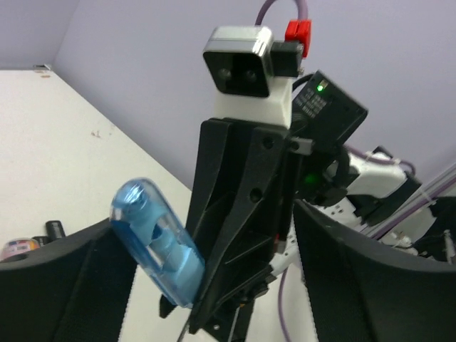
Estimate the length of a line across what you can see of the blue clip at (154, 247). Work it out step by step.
Actual size ≈ 2.4 cm
Endpoints: (136, 261), (183, 227)
Size in pixels = √((183 − 136)² + (261 − 227)²) = 58 px
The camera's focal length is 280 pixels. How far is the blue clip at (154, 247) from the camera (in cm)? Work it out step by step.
Depth = focal length × actual size ÷ size in pixels = 280 × 2.4 ÷ 58 = 11.6 cm
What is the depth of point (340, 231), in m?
0.099
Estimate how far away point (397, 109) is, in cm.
65.1
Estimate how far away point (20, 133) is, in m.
0.570
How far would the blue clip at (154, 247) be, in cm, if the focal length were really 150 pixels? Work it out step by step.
Depth = focal length × actual size ÷ size in pixels = 150 × 2.4 ÷ 58 = 6.2 cm
